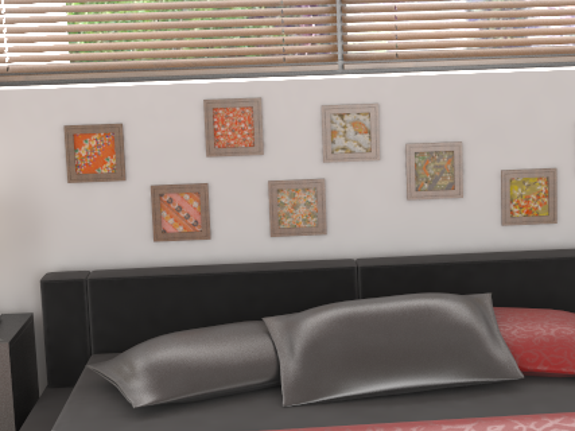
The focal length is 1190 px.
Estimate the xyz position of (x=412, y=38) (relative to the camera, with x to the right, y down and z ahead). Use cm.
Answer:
(47, -66, 441)

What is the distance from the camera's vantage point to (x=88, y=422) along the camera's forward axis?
338cm

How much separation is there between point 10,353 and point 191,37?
4.37 feet

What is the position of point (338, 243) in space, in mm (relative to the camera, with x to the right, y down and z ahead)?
(184, 98, 4257)

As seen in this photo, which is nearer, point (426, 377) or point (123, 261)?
point (426, 377)

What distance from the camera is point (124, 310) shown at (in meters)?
4.09

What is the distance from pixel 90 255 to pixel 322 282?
0.83m

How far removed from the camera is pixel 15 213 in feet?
13.8

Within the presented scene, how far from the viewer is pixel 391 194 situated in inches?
167

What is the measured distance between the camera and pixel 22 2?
4373 mm

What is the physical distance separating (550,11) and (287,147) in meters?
1.13

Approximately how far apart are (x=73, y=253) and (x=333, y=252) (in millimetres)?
916

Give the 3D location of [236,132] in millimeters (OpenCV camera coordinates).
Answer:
(-177, -290, 4185)

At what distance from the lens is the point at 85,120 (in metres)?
4.17

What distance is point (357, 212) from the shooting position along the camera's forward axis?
424 centimetres

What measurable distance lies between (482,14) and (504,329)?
1324mm

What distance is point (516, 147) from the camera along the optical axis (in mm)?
4212

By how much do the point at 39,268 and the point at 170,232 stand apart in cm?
48

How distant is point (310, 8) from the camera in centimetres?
441

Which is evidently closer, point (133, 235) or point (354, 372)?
point (354, 372)
